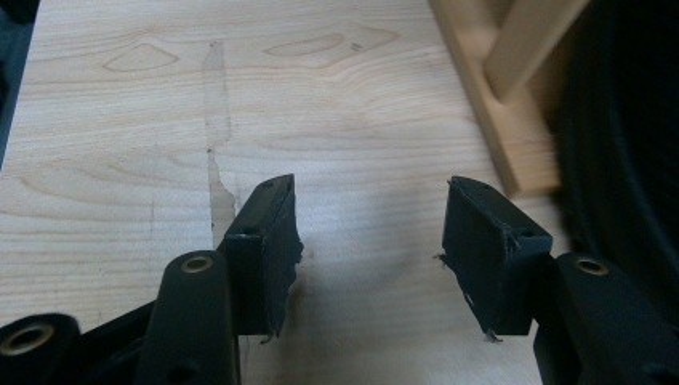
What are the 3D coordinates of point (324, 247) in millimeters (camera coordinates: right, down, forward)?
(-5, 19, 120)

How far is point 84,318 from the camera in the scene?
109 mm

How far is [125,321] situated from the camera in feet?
0.212

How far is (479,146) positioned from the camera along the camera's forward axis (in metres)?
0.137

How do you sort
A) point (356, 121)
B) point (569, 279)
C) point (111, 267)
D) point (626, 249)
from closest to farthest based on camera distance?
1. point (569, 279)
2. point (626, 249)
3. point (111, 267)
4. point (356, 121)

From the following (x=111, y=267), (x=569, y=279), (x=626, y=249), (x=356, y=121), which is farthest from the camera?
(x=356, y=121)

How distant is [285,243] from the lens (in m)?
0.087

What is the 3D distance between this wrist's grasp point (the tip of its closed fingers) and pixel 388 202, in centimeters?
1.6

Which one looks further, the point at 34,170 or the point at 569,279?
the point at 34,170

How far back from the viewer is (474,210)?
0.273ft

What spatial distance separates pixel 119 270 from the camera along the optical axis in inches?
4.54

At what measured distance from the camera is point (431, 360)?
106mm

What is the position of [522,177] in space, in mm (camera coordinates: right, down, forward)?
(65, -6, 123)

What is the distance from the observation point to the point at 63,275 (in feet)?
0.375

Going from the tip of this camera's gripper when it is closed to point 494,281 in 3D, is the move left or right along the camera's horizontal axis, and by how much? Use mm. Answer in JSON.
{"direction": "right", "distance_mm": 24}

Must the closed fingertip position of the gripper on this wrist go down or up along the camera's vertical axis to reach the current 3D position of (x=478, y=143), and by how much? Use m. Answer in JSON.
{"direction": "up", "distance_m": 0.027}

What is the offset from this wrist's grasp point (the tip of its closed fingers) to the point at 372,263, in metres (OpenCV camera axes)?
(0.001, 0.016, 0.004)

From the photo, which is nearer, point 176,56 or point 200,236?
point 200,236

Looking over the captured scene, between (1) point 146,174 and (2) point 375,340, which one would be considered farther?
(1) point 146,174

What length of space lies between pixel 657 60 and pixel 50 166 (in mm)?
234

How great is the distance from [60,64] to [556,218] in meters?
0.212

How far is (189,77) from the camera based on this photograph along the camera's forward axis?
0.486ft

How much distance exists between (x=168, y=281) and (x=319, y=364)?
6.0 cm

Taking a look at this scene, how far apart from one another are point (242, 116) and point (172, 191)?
0.131 feet

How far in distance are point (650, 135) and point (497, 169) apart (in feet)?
0.179

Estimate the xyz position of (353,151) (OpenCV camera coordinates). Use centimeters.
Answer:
(0.5, -1.6, 13.5)

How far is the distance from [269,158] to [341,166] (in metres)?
0.028
